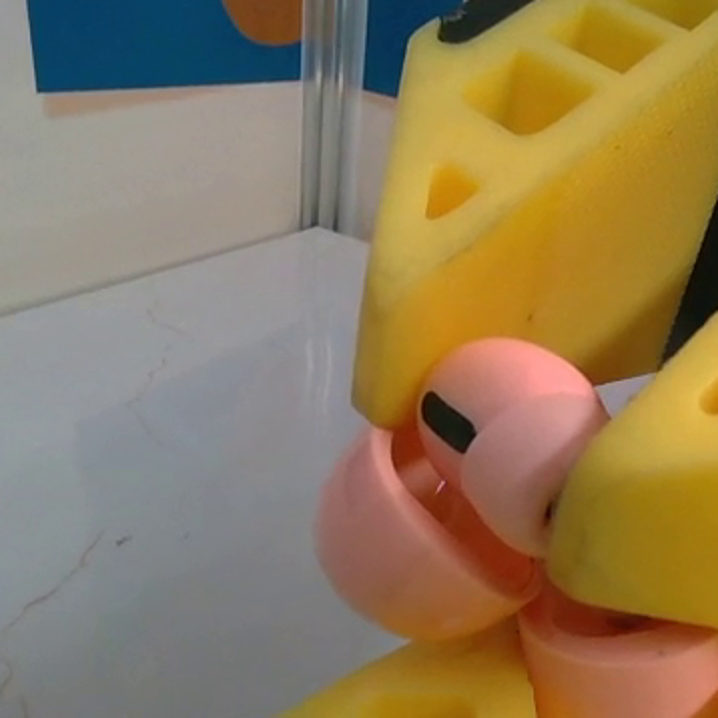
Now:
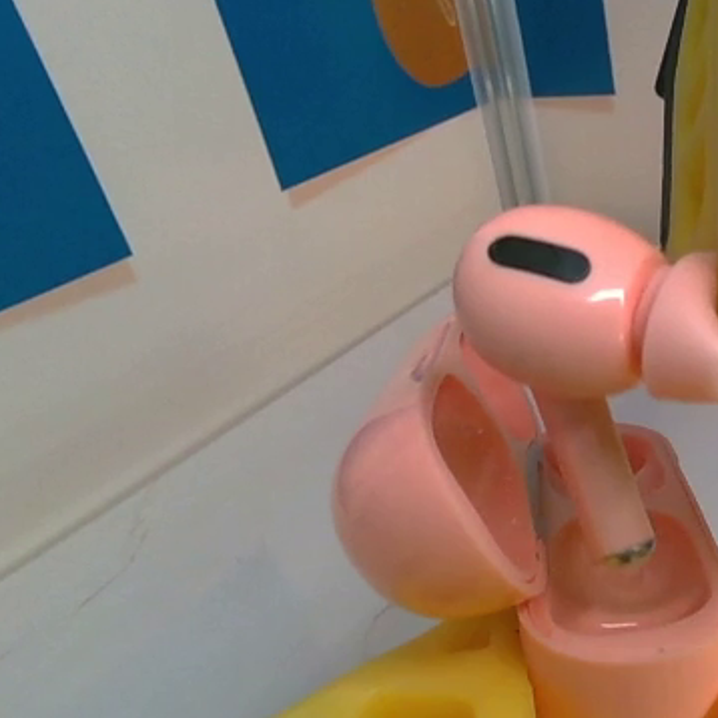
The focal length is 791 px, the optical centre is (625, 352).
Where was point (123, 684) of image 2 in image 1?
out of view
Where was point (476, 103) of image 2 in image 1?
[300, 78]
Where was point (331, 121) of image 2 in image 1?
[124, 38]
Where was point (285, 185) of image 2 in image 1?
[43, 88]
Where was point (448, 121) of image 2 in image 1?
[263, 84]
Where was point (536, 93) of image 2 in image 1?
[367, 86]
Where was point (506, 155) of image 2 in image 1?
[318, 141]
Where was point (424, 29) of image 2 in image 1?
out of view
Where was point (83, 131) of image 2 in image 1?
out of view
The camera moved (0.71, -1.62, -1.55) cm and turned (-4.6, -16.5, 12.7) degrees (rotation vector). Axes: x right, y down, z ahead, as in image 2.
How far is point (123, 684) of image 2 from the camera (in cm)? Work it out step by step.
In image 1: out of view, so can't triangulate
Depth by eye: about 36.3 cm
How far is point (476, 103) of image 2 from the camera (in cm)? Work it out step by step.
In image 1: (300, 78)
Lens distortion: small
Corrected for the turn = (300, 78) rotated by (4.6, 16.5, -12.7) degrees = (483, 81)
Shift in y = 81 - 103 = -22 px
Pixels from centre = 81 - 352 = -271 px
Depth = (focal length * move down - pixels from centre * move ahead) / shift = (791 * (-1.62) - (-271) * (-1.55)) / (-22) = (-1281.42 - 420.05) / (-22) = -1701.47 / (-22) = 77.3 cm
